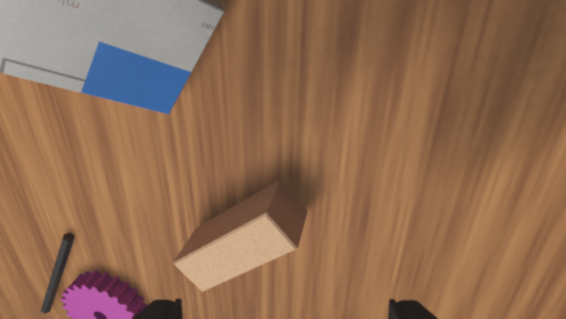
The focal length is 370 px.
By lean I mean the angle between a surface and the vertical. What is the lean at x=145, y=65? Around 52°
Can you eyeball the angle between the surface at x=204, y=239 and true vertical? Around 0°
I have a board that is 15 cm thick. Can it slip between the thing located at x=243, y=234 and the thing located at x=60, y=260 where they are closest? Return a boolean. False
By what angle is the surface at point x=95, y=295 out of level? Around 1°
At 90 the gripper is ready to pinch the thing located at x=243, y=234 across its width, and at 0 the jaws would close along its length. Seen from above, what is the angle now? Around 39°
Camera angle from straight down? Around 32°
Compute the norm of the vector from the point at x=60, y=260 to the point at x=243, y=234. Around 14 cm
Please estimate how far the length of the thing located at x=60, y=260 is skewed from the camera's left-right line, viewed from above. Around 60°
